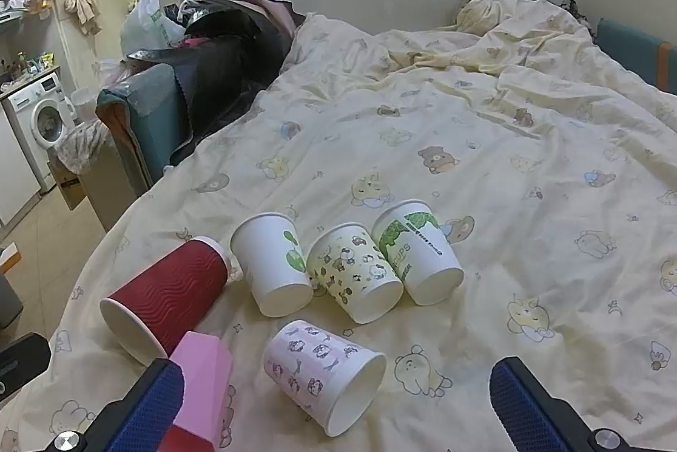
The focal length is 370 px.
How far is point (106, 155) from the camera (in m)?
0.76
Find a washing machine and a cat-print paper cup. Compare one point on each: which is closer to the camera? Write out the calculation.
Washing machine: at (39, 110), depth ≈ 192.1 cm
Cat-print paper cup: at (332, 376), depth ≈ 23.5 cm
Comparison: 23.5 < 192.1
Closer to the camera: cat-print paper cup
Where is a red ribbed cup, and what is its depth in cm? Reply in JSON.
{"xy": [150, 313], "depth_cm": 28.3}
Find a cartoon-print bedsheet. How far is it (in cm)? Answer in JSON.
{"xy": [629, 231], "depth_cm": 35.2}
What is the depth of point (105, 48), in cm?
242.2
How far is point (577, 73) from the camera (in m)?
0.80
